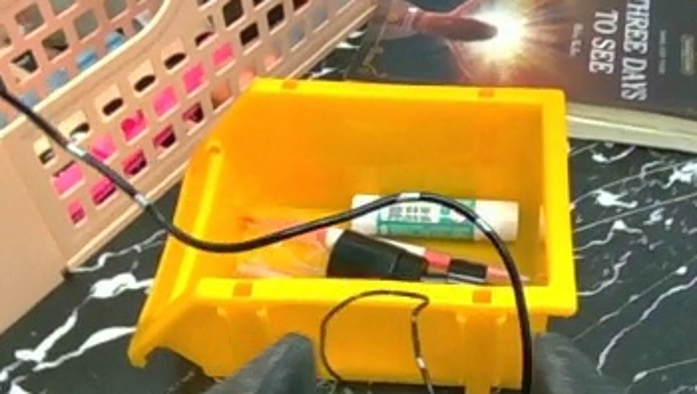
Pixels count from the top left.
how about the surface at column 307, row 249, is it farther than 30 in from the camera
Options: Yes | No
No
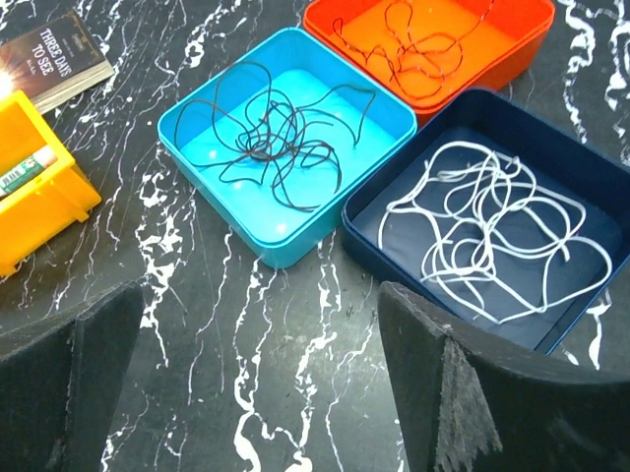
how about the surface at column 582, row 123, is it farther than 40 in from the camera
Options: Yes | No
No
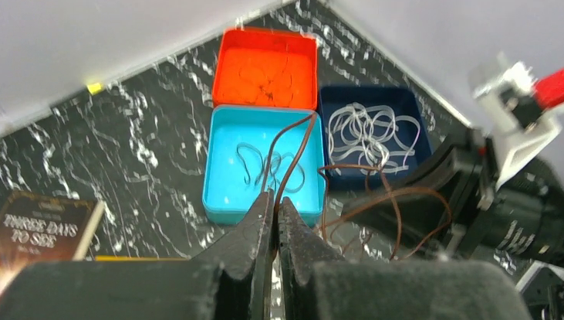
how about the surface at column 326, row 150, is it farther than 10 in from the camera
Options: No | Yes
Yes
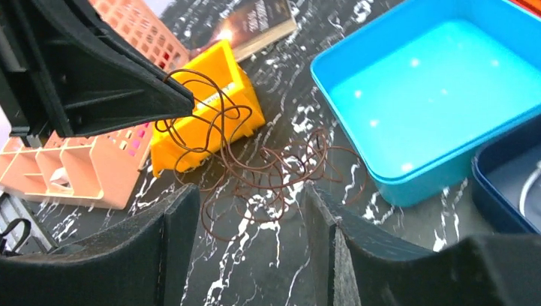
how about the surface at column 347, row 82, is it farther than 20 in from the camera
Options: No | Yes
No
